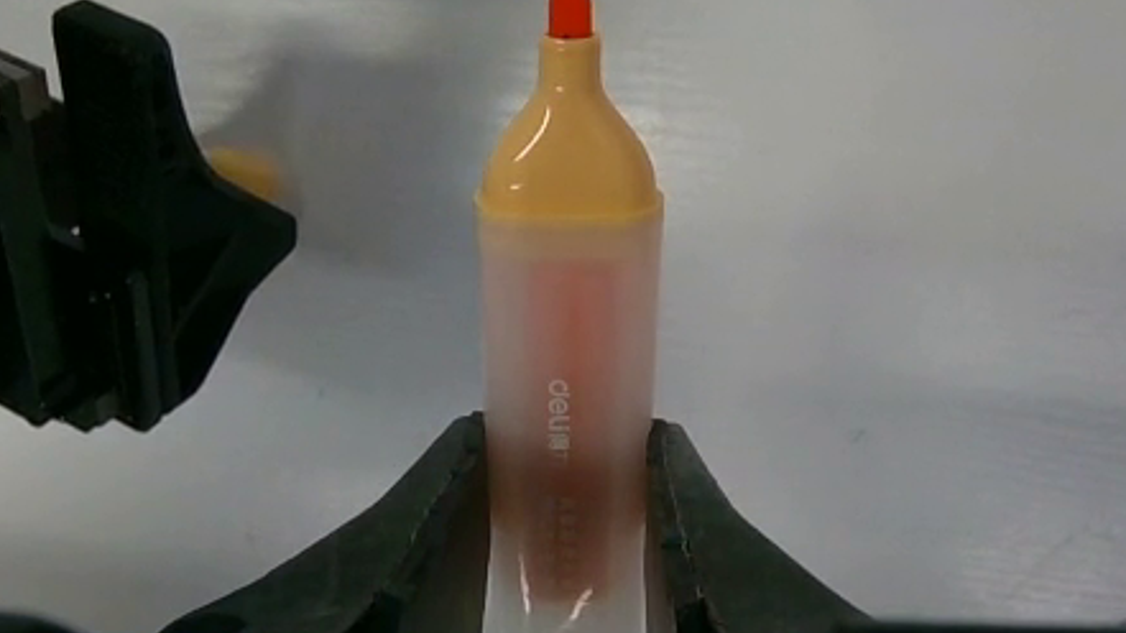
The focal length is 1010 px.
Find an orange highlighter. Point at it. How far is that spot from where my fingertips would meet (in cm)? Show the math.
Where the fingertips would meet: pixel (567, 445), depth ~ 14.9 cm
Orange highlighter: pixel (570, 202), depth ~ 12.1 cm
Ahead = object depth - fingertip depth = 12.1 - 14.9 = -2.8 cm
Right of the fingertips ~ 0.1 cm
Down from the fingertips ~ -3.3 cm
Distance = sqrt(ahead**2 + right**2 + down**2) = sqrt((-2.8)**2 + 0.1**2 + (-3.3)**2) = 4.3 cm
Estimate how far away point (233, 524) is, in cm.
32.5
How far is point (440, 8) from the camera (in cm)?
29.3
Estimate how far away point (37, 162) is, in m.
0.199
